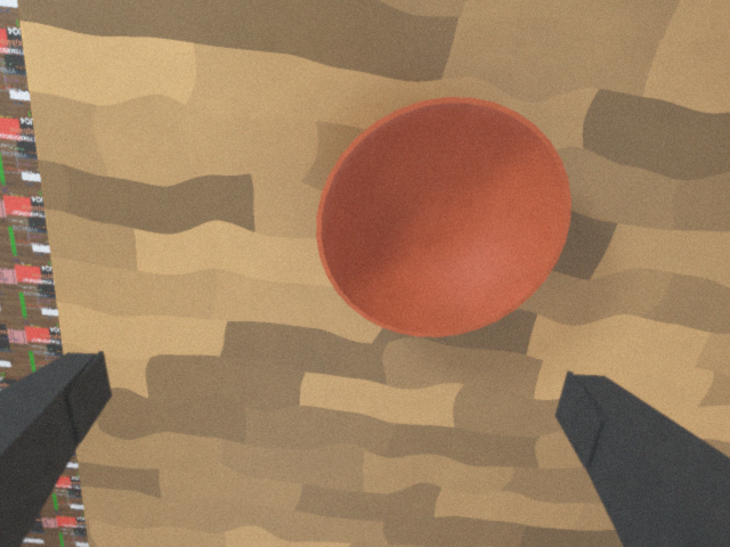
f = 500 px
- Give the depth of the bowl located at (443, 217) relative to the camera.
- roughly 13.6 inches
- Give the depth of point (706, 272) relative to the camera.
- roughly 15.1 inches
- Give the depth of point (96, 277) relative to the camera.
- roughly 13.7 inches
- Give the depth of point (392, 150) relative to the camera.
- roughly 12.5 inches
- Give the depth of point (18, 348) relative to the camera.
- roughly 45.4 inches
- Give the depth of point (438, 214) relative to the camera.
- roughly 13.6 inches
